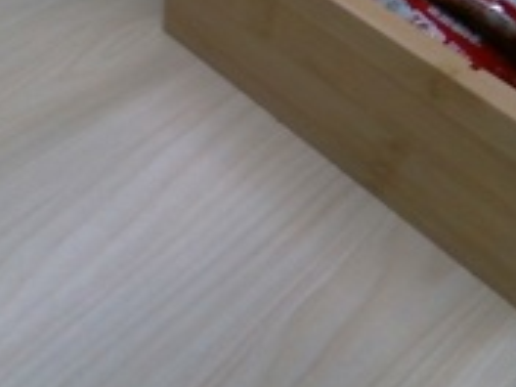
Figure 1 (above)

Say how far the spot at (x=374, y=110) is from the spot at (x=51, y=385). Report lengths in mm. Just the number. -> 168
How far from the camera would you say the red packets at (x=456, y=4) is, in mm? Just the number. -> 262
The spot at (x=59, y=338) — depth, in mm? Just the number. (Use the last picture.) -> 232
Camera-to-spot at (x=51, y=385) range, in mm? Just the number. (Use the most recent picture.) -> 220
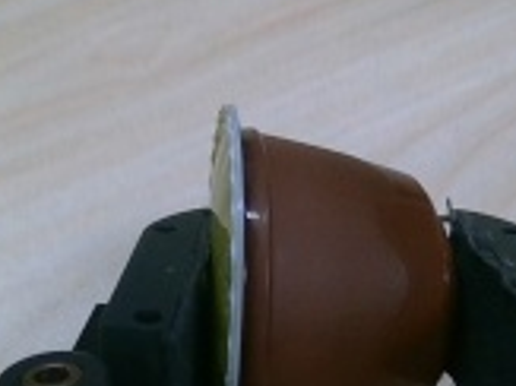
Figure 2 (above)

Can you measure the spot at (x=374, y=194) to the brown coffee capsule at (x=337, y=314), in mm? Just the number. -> 19
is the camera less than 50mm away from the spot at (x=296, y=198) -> No.
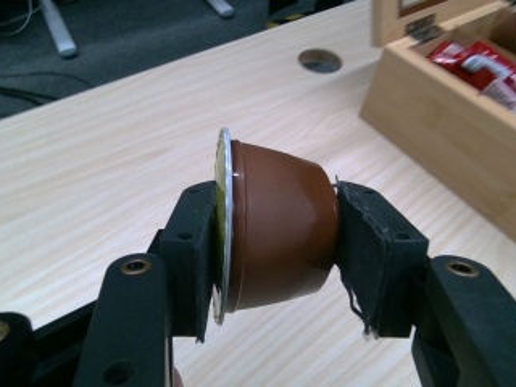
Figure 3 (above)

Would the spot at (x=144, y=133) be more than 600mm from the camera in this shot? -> No.
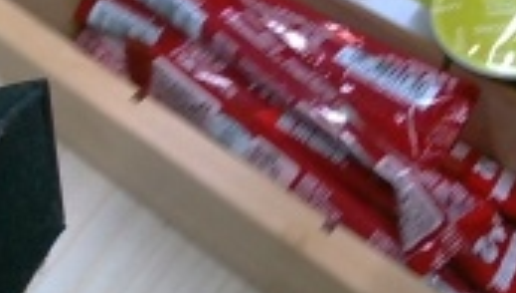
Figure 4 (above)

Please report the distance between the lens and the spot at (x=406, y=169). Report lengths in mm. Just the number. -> 176
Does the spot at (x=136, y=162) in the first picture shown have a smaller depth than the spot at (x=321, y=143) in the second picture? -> No.
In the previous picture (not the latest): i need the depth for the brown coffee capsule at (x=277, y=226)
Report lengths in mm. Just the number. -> 89
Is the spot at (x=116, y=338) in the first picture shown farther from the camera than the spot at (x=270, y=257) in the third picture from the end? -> Yes.
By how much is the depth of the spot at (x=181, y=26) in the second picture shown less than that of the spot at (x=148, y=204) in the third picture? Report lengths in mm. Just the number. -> 87
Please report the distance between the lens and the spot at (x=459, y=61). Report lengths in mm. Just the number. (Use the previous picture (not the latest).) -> 290
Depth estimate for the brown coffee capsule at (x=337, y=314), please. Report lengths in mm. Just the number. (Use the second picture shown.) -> 85
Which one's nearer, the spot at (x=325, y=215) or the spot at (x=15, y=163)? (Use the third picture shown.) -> spot at (x=325, y=215)
